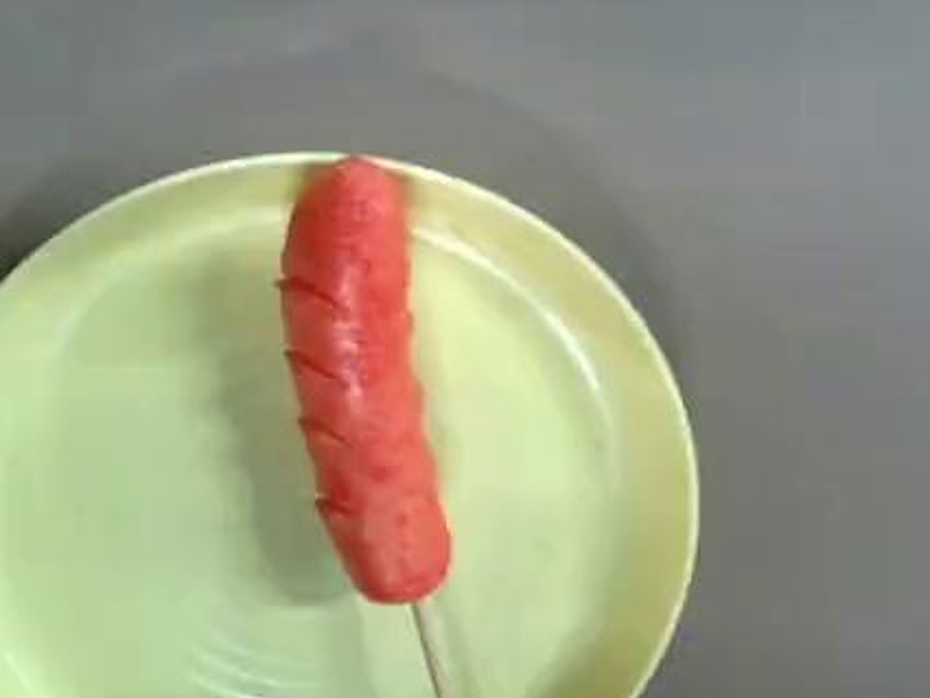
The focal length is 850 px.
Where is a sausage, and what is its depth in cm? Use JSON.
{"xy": [370, 390], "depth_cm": 17.4}
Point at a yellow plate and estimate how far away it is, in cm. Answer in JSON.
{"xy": [143, 666], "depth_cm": 21.9}
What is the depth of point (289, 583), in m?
0.217
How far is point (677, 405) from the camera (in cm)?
19.3
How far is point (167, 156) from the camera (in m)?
0.182
